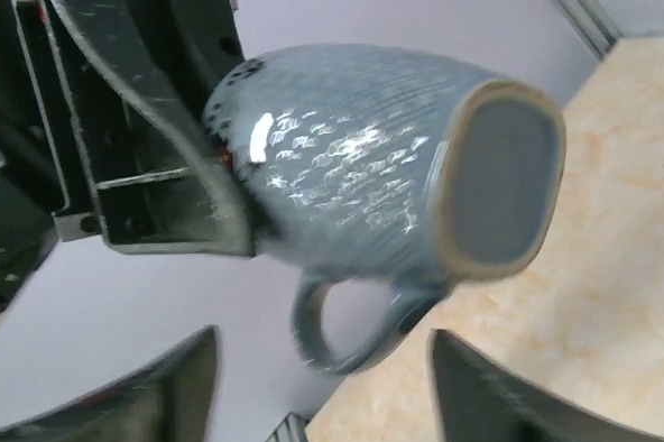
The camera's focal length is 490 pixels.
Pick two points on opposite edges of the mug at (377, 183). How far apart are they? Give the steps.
True span: about 7.2 cm
Endpoints: (258, 234), (558, 107)
Apparent span = sqrt((558 - 258)^2 + (234 - 107)^2) = 326 px
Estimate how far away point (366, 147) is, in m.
0.099
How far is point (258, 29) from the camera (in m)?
0.574
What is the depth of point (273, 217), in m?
0.116
